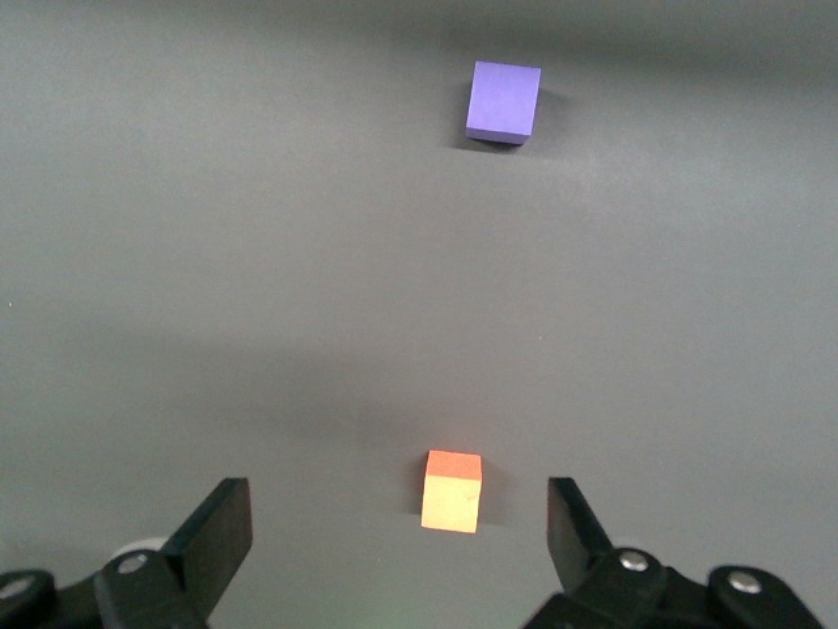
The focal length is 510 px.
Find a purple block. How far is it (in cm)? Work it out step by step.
Pixel: (504, 100)
Edges: (497, 143), (508, 64)
Apparent size = √((508 − 497)² + (143 − 64)²) = 80 px
True size ≈ 7.3 cm
Distance = focal length × true size / apparent size = 510 × 7.3 / 80 = 46.5 cm
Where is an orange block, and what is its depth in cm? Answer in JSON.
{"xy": [452, 494], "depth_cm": 54.8}
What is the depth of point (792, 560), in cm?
58.4
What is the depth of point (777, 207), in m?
0.520
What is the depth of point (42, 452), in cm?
64.1
